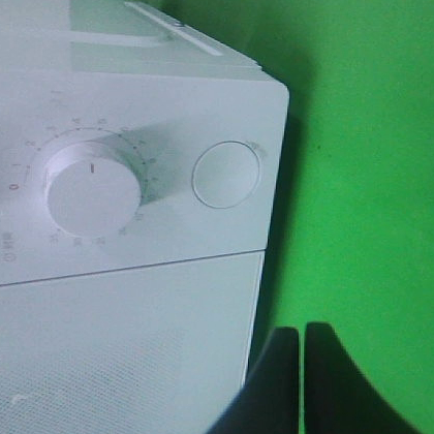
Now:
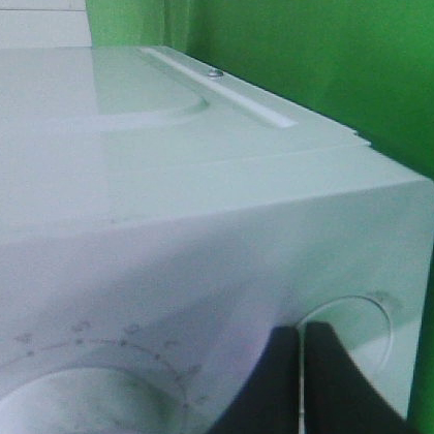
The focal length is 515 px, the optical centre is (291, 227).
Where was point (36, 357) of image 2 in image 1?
[80, 131]
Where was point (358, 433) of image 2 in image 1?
on the gripper
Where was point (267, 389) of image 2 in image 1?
on the gripper
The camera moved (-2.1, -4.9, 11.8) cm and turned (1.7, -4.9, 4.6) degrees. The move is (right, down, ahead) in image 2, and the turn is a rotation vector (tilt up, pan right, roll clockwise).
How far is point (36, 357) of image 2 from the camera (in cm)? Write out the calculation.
Same point in image 1: (80, 131)
Lens distortion: small
Corrected for the turn = (80, 131) rotated by (-1.7, 4.9, -4.6) degrees = (125, 164)
Shift in y = 164 - 357 = -193 px
Pixels from centre = 164 - 227 = -63 px
Depth = (focal length · move down - pixels from centre · move ahead) / shift = (515 · (-4.9) - (-63) · 11.8) / (-193) = (-2523.5 - (-743.4)) / (-193) = -1780.1 / (-193) = 9.2 cm
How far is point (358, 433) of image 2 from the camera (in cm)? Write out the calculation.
Same point in image 1: it moves with the camera, so can't triangulate
Estimated depth ≈ 7.4 cm
